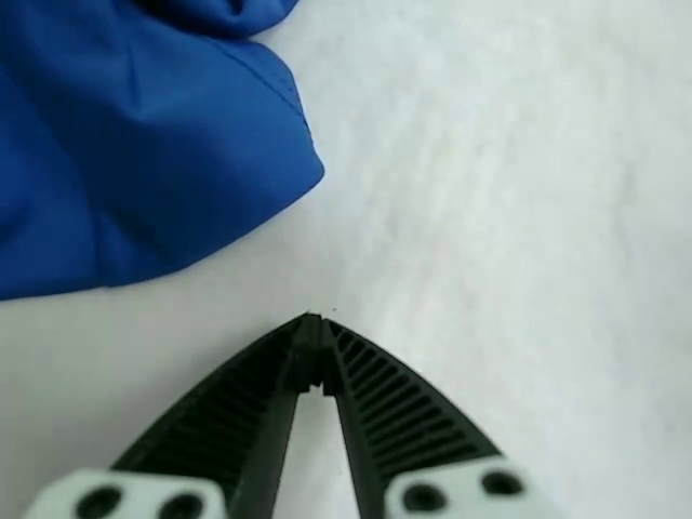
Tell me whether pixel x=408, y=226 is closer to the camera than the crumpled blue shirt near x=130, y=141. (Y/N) N.
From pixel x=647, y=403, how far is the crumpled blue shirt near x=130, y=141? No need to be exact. 0.14 meters.
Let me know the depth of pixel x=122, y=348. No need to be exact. 0.14 meters.
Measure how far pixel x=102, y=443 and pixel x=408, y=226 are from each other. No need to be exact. 0.11 meters.
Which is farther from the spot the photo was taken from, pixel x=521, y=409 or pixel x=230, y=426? Pixel x=521, y=409.
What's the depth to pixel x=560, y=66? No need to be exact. 0.13 meters.
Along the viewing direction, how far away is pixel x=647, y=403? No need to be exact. 0.13 meters.
